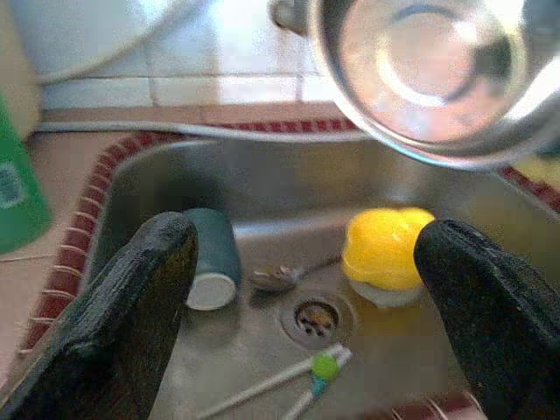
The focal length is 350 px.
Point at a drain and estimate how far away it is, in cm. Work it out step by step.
Position in the image: (318, 319)
Endpoints: (281, 319), (353, 319)
Apparent size = 353 − 281 = 72 px
Physical size ≈ 8.2 cm
Depth = focal length × physical size ÷ apparent size = 350 × 8.2 ÷ 72 = 39.9 cm
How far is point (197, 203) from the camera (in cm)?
42.9
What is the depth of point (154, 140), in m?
0.38
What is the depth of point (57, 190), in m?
0.28
